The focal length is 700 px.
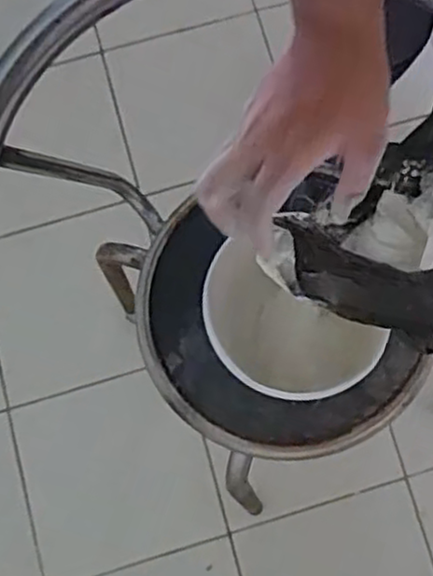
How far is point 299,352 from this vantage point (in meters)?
0.698

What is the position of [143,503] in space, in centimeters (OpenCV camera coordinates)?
(-11.9, 36.9, 122.3)

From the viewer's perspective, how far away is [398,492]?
1.163 metres

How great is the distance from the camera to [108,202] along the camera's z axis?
1356 mm

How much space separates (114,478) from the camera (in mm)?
1235

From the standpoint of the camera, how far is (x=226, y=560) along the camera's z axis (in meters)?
1.184

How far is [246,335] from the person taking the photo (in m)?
0.724

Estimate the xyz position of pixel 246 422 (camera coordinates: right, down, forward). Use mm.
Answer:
(34, 143, 741)

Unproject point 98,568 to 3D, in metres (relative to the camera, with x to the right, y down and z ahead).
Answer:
(-0.189, 0.466, 1.202)

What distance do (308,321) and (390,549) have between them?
633mm

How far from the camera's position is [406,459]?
3.840 ft

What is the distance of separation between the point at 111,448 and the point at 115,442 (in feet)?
0.040

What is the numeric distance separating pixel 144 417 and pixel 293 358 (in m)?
0.615

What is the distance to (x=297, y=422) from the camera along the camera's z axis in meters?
0.728

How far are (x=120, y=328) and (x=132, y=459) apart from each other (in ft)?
0.830

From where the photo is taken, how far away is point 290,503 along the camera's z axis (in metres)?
1.176

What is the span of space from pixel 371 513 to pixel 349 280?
831 millimetres
